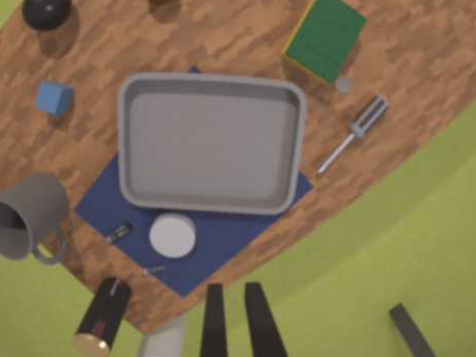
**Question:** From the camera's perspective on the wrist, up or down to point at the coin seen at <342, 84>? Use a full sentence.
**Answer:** In this camera frame, the fingers aim at the coin seen at <342, 84> once they move up.

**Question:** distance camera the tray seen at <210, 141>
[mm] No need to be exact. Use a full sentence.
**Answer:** The depth at the tray is 350 millimetres.

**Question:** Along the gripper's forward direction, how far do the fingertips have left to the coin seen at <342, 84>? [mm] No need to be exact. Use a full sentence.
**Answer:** In the pointing direction, the distance still to close between the jaws and the coin seen at <342, 84> is 262 millimetres.

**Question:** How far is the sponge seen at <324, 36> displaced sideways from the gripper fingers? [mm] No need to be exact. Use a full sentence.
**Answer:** The lateral offset of the sponge seen at <324, 36> from the gripper fingertips is 120 millimetres to the right.

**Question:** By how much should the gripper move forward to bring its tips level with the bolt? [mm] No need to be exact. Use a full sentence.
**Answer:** The forward offset of the bolt from the gripper's fingertips along the tool axis is 263 millimetres.

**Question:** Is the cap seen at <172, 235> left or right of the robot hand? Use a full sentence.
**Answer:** To reach the cap seen at <172, 235>, the hand has to go left.

